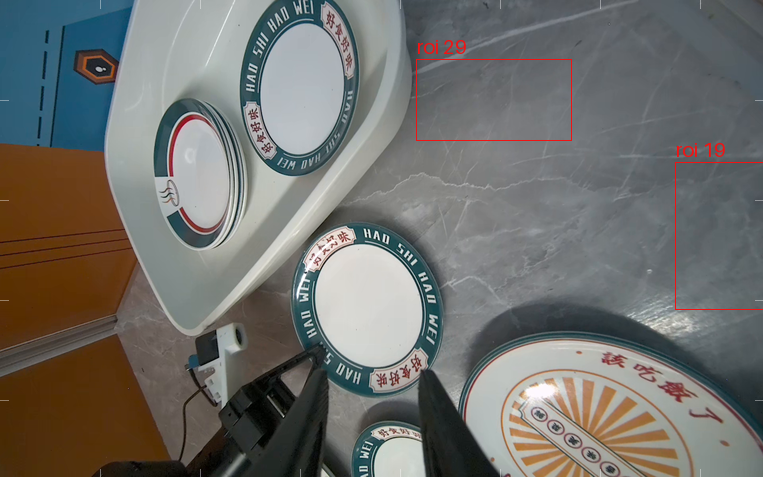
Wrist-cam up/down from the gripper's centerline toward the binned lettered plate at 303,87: Up
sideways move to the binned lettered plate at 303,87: Left: 0.075 m
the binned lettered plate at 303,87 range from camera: 0.308 m
